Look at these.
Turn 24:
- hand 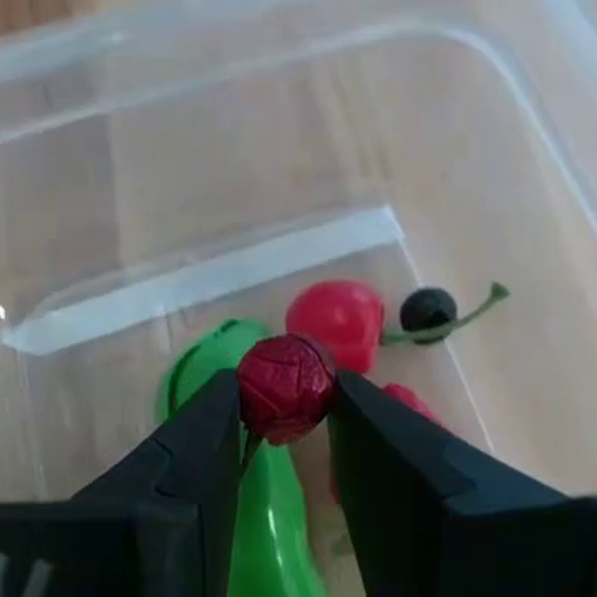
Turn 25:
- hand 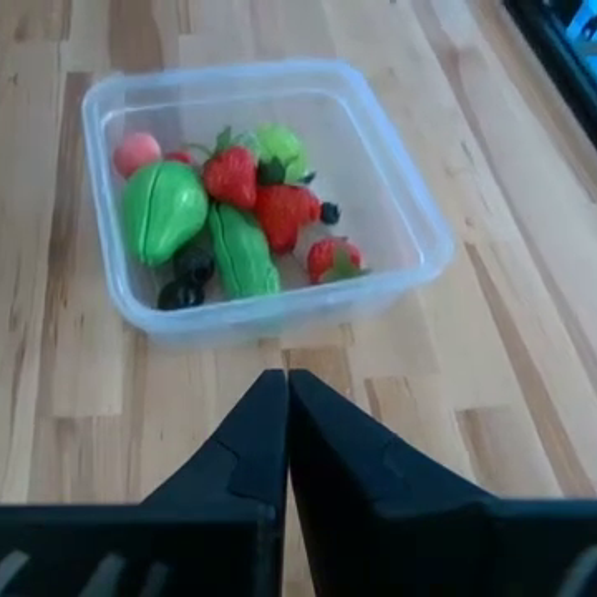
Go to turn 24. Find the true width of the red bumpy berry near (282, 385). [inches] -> In reality, the red bumpy berry near (282, 385) is 0.7 inches wide.
